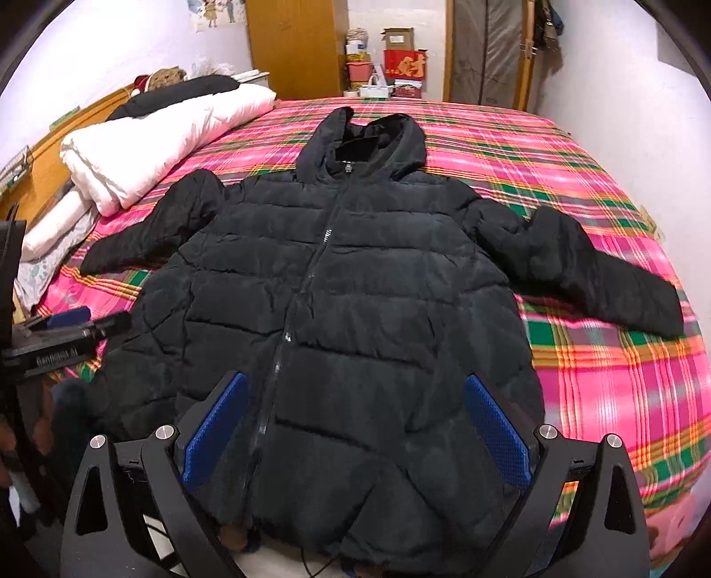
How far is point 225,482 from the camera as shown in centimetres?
17.2

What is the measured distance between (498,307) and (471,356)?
0.067 metres

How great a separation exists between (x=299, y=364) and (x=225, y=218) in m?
0.278

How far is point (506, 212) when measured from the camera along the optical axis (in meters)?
0.351

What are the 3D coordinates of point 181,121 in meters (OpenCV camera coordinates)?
(-0.576, -0.590, 0.628)

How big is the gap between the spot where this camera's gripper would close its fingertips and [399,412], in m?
0.100

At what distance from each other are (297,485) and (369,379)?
10.9 cm

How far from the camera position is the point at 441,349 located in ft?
0.766

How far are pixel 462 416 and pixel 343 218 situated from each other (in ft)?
0.976

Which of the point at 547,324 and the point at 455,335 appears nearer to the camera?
the point at 455,335

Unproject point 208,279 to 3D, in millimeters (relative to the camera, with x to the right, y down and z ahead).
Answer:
(-180, -22, 304)

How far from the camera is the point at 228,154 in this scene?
68.1cm

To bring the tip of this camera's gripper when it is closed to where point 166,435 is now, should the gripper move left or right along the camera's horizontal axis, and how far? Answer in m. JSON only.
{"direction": "left", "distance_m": 0.062}

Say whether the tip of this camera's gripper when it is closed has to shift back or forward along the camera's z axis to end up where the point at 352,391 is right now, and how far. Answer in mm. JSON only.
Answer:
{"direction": "forward", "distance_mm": 88}

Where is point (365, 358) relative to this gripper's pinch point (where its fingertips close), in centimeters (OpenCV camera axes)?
(0.9, 1.6, 10.5)

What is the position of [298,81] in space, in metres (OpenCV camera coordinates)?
(-0.485, -1.916, 1.810)

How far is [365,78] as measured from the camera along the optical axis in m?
1.913

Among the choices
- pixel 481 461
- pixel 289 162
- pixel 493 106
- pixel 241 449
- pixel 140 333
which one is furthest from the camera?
pixel 493 106

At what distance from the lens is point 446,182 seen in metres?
0.401

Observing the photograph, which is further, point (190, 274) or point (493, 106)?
point (493, 106)

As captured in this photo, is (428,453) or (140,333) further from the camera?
(140,333)

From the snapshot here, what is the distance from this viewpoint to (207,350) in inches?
9.81

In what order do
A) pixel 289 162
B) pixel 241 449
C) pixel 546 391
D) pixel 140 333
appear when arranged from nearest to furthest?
pixel 241 449, pixel 546 391, pixel 140 333, pixel 289 162

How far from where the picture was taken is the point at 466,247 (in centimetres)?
31.7

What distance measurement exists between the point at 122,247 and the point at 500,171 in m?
0.824

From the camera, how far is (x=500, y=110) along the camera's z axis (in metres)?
0.870

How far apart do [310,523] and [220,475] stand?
0.087m
